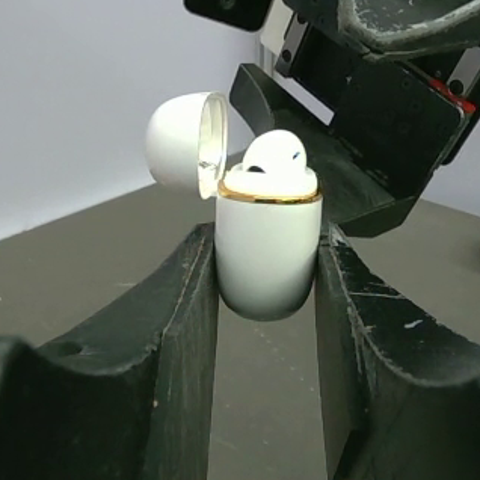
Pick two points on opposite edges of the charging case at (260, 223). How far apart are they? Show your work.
True size ≈ 5.2 cm
Edges: (187, 95), (304, 299)
Size in pixels = sqrt((304 - 187)^2 + (299 - 95)^2) = 235 px
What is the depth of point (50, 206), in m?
0.818
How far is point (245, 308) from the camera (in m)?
0.120
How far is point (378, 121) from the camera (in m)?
0.234
